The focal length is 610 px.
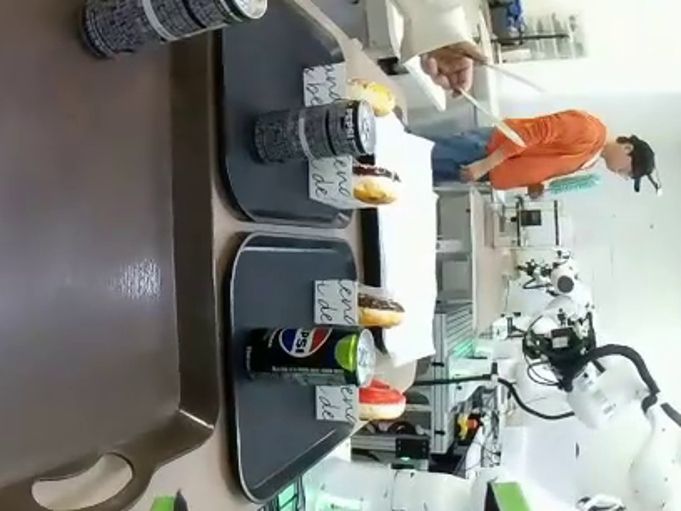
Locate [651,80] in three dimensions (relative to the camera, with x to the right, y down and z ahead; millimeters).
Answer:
(2264, -1301, 3891)

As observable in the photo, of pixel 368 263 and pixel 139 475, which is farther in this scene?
pixel 368 263

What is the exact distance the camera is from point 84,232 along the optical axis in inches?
14.09

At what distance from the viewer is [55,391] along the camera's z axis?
0.325 metres

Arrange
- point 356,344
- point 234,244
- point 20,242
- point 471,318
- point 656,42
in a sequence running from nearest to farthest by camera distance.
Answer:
point 20,242 → point 356,344 → point 234,244 → point 471,318 → point 656,42

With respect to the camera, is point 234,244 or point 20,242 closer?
point 20,242

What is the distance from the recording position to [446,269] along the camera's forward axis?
2460 millimetres

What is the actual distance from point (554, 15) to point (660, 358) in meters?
2.741

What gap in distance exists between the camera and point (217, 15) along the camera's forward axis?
1.088 ft

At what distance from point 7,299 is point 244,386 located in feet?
0.915

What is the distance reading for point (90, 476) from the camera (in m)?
0.341

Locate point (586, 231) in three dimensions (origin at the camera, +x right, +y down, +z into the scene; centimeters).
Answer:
(193.5, -21.8, 450.0)

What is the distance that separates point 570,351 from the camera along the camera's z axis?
1155 mm

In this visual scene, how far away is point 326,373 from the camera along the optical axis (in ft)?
1.676

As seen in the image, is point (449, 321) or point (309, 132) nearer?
point (309, 132)

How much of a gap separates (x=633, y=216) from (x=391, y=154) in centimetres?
407.6

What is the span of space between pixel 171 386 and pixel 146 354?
4.0 centimetres

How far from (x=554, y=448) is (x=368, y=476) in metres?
2.097

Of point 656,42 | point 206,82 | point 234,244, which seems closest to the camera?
point 206,82

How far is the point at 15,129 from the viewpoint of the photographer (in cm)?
30.6

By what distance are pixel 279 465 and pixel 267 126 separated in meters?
0.345

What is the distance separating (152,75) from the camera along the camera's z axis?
430mm

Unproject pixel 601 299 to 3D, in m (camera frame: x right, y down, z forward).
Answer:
(2.060, 0.311, 4.462)
